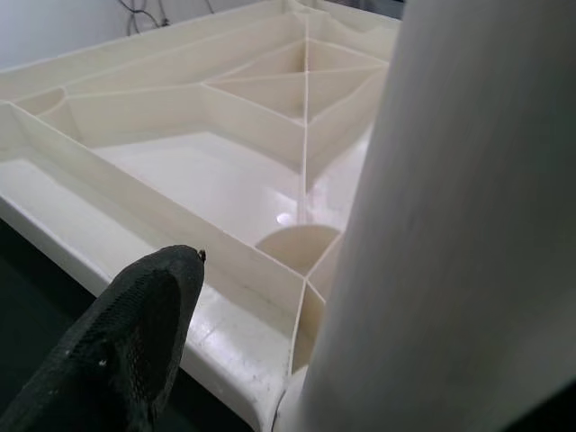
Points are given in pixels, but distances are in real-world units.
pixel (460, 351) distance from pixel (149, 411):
6 cm
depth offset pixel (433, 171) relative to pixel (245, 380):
-5 cm
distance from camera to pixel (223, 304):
13 cm
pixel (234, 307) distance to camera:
13 cm
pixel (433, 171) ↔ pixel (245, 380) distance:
9 cm
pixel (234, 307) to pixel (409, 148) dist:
9 cm
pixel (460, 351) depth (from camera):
6 cm
